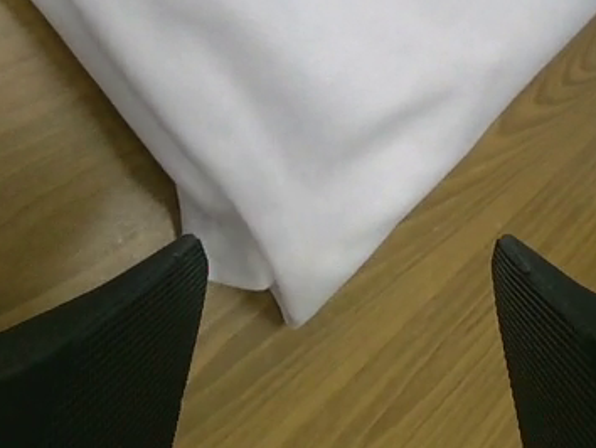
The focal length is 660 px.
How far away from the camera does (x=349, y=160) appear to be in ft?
0.74

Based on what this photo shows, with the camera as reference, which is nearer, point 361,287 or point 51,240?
point 51,240

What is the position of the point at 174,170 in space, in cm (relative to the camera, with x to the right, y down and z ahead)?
(-3.6, -1.6, 19.9)

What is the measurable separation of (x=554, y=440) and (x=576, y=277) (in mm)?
294

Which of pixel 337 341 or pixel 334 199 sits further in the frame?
pixel 337 341

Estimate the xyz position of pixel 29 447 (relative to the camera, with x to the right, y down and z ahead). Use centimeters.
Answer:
(-3.0, 2.5, 8.2)

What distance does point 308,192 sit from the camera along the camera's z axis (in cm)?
21.7

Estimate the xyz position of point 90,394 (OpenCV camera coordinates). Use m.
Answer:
(-0.028, 0.023, 0.097)

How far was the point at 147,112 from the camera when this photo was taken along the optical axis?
19.1 centimetres

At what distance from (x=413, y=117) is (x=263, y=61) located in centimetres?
6.4

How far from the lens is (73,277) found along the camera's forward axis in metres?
0.20

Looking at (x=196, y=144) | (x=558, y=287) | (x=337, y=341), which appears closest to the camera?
(x=558, y=287)

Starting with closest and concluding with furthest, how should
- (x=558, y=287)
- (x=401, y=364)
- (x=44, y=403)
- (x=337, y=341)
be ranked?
(x=44, y=403) < (x=558, y=287) < (x=337, y=341) < (x=401, y=364)

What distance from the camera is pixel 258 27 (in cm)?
20.0

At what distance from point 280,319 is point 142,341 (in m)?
0.13

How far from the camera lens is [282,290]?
0.727ft

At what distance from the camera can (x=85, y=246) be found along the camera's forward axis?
0.20m

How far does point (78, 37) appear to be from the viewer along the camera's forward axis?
183mm

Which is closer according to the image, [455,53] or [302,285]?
[302,285]

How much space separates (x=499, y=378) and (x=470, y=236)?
78 millimetres

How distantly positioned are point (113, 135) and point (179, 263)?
0.273ft

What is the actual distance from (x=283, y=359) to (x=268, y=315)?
1.9 centimetres

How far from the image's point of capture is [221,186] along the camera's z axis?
0.654ft
